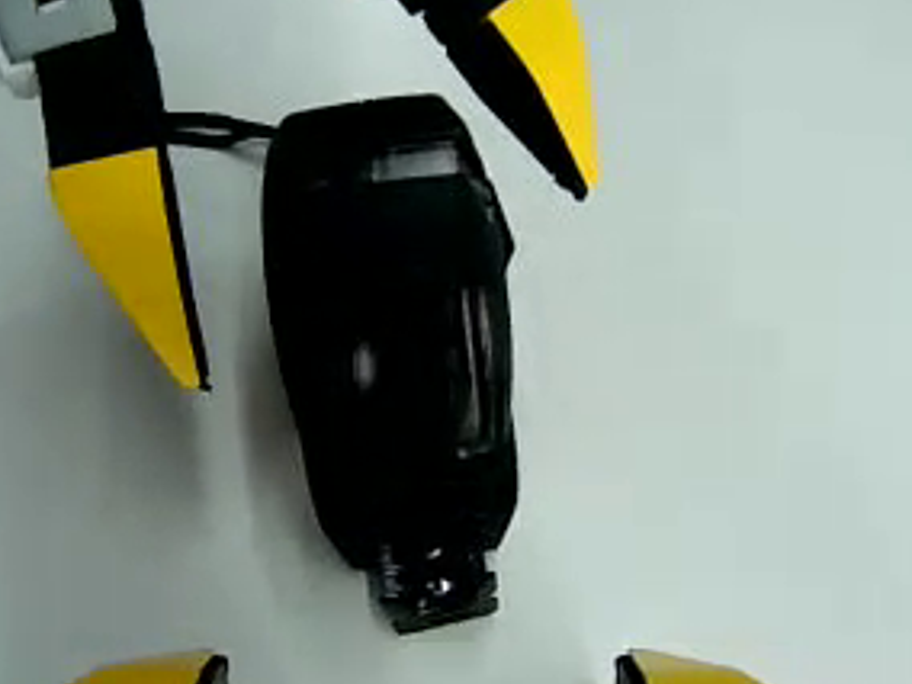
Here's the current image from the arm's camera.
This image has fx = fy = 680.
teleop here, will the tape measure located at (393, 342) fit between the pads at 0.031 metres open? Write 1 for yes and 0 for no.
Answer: 0
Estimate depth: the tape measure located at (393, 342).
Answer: 12.1 centimetres.
